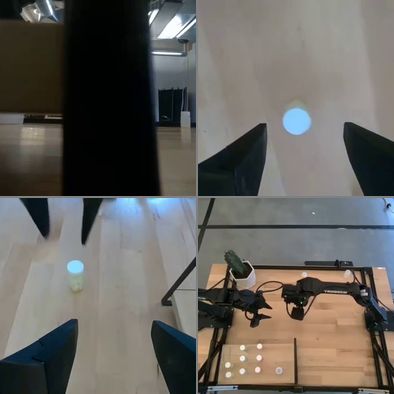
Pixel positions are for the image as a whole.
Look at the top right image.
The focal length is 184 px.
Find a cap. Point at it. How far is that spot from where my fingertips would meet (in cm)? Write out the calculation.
Where the fingertips would meet: at (305, 132), depth ~ 10.9 cm
Cap: at (297, 121), depth ~ 17.8 cm
Ahead = object depth - fingertip depth = 17.8 - 10.9 = 6.9 cm
Right of the fingertips ~ -0.1 cm
Down from the fingertips ~ 0.1 cm
Total distance = sqrt(ahead**2 + right**2 + down**2) = sqrt(6.9**2 + (-0.1)**2 + 0.1**2) = 6.9 cm
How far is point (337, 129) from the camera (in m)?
0.240
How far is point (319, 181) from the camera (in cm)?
25.5
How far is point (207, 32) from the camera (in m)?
0.226
